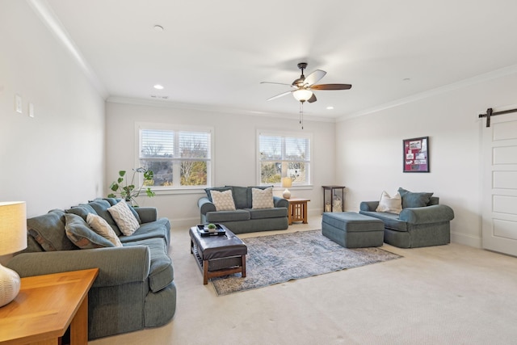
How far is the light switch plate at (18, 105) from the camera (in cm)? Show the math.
Opposite edges: (18, 95), (19, 113)
Real span ≈ 14.5 cm
Apparent span = √((19 − 18)² + (113 − 95)²) = 18 px
Focal length ≈ 250 px
Depth = focal length × real span ÷ apparent span = 250 × 14.5 ÷ 18 = 201.4 cm
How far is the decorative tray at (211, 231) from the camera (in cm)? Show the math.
Opposite edges: (197, 231), (225, 229)
Real span ≈ 35.8 cm
Apparent span = √((225 − 197)² + (231 − 229)²) = 28 px
Depth = focal length × real span ÷ apparent span = 250 × 35.8 ÷ 28 = 319.6 cm
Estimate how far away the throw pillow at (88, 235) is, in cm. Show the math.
Opposite edges: (65, 213), (106, 247)
Real span ≈ 41.9 cm
Apparent span = √((106 − 65)² + (247 − 213)²) = 53 px
Depth = focal length × real span ÷ apparent span = 250 × 41.9 ÷ 53 = 197.6 cm
